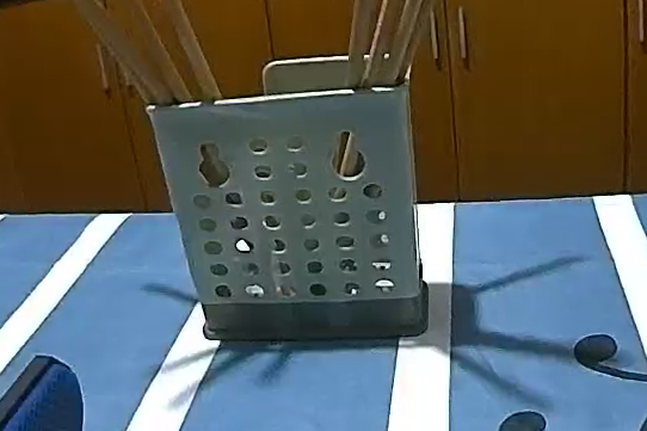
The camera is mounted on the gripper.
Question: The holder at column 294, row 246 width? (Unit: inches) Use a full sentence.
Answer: Edge to edge, the holder at column 294, row 246 spans 5.0 inches.

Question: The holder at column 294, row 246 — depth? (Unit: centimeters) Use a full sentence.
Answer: The distance from the camera to the holder at column 294, row 246 is 38.3 centimeters.

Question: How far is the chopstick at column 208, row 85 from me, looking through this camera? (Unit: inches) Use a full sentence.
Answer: The chopstick at column 208, row 85 lies at roughly 14.3 inches from the camera.

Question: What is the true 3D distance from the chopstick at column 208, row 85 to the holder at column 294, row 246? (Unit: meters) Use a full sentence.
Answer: The 3D distance between the chopstick at column 208, row 85 and the holder at column 294, row 246 comes to 0.095 meters.

